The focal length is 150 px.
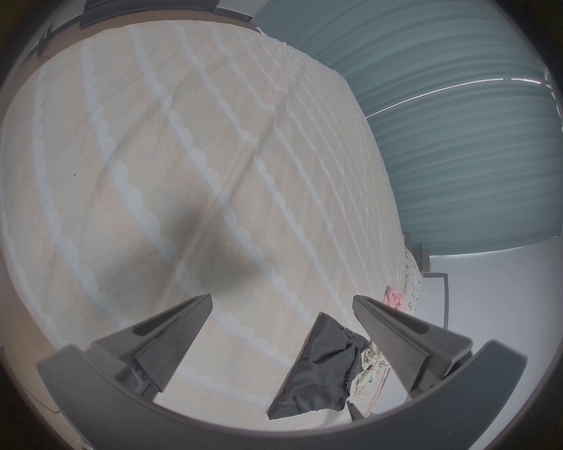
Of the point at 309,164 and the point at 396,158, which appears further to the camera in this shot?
the point at 396,158

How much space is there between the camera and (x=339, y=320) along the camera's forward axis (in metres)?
0.294

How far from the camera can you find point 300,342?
210mm

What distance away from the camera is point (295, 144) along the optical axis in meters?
0.252

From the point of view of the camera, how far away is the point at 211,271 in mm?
142

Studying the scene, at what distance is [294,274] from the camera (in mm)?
216

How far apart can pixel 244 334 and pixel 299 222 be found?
0.173m

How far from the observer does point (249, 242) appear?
0.574ft

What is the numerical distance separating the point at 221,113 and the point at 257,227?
15.8 centimetres

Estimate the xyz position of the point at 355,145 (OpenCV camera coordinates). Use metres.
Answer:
(0.280, -0.298, 0.493)

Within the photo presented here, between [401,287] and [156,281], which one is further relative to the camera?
[401,287]

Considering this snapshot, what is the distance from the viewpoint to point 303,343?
0.705ft

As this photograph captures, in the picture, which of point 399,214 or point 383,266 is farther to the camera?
point 399,214

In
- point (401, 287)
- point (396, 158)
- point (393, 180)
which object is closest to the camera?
point (401, 287)

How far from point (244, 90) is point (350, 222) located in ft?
1.166

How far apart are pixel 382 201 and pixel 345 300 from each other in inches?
22.55

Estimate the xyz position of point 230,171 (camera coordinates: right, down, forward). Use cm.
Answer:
(-5.8, -6.2, 16.7)

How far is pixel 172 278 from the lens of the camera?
0.382 ft

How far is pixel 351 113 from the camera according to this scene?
57.4 cm

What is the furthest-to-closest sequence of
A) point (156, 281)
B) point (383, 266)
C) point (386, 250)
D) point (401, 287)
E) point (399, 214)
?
point (399, 214)
point (401, 287)
point (386, 250)
point (383, 266)
point (156, 281)

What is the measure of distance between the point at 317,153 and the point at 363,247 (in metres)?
0.292

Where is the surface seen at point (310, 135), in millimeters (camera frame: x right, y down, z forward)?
(62, -187, 288)

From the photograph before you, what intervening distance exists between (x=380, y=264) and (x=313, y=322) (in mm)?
447
